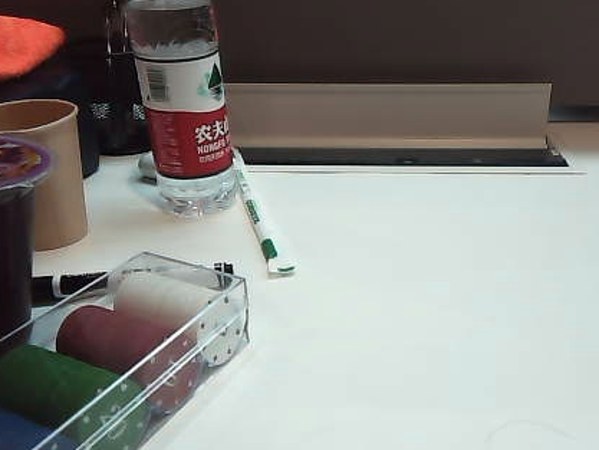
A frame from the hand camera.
Input: What's the camera depth reading for pixel (x=193, y=384)?
Output: About 33.8 cm
Input: Can you tell how far pixel (x=321, y=423) is from the camera?
Output: About 31.6 cm
Input: Pixel (x=510, y=55) farther than pixel (x=193, y=447) by?
Output: About 37.8 cm
